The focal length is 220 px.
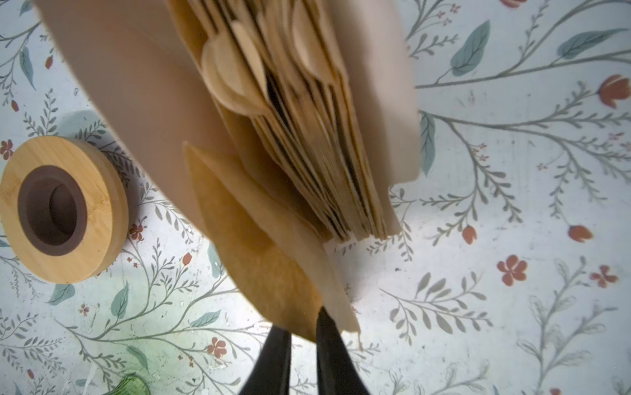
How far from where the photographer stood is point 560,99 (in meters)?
0.12

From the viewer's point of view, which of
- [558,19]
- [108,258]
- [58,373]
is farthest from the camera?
[58,373]

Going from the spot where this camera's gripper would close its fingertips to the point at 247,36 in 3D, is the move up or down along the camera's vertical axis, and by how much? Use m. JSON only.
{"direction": "up", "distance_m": 0.082}

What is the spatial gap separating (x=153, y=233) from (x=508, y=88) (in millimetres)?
257

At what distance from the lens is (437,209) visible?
13.9cm

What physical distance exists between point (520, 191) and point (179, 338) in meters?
0.26

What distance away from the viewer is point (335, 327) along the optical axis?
78mm

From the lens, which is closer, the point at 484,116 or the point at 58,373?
the point at 484,116

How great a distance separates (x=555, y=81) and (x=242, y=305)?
0.24 m

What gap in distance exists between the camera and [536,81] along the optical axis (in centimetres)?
12.5

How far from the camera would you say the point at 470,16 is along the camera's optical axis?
0.13m

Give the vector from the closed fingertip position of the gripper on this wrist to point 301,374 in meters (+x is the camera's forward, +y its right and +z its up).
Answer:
(0.067, -0.001, -0.074)

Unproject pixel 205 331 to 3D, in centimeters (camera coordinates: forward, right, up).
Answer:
(17.3, -7.7, -10.1)

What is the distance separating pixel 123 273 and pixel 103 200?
0.07m

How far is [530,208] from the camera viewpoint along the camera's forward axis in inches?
5.12

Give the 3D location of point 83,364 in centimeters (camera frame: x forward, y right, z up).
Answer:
(19.6, -19.5, -14.3)

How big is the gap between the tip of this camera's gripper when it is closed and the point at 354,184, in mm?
59

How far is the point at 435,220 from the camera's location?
139 mm

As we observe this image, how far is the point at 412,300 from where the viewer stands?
0.14 meters

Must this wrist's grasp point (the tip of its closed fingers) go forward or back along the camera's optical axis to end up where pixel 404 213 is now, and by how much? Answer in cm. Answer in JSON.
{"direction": "forward", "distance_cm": 4.8}

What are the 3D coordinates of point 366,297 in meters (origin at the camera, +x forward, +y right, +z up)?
(0.150, 0.042, -0.066)

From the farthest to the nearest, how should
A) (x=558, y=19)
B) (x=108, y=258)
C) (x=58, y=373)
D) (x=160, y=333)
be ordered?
(x=58, y=373) → (x=160, y=333) → (x=108, y=258) → (x=558, y=19)

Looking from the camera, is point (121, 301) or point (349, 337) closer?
point (349, 337)

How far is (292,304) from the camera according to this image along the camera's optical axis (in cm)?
8.1

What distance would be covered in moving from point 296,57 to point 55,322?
300 mm

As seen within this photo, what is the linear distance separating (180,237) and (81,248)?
0.06 metres
